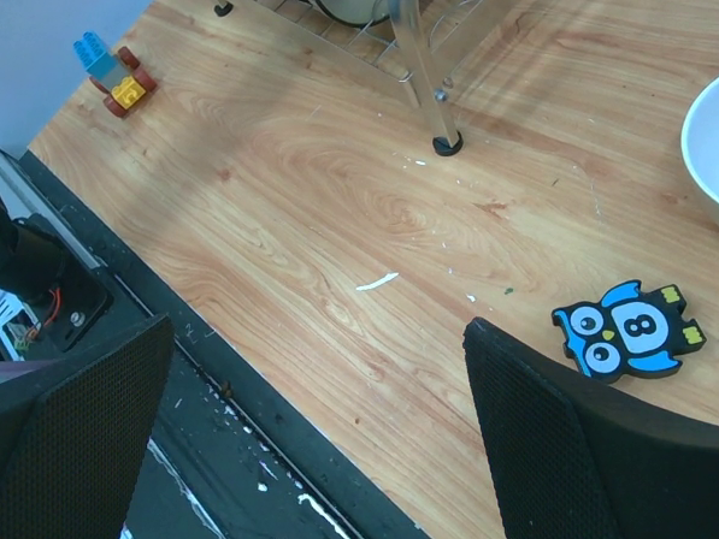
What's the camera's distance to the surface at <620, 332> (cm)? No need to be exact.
Looks like 30 centimetres.
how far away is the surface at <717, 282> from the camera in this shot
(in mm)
I'd say 310 millimetres.
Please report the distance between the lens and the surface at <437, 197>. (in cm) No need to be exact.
Close to 40 centimetres.
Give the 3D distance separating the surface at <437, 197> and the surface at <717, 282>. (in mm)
Somewhere around 186 millimetres.
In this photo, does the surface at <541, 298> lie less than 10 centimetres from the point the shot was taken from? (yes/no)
No
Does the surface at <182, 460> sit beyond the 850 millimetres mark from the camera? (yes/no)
No
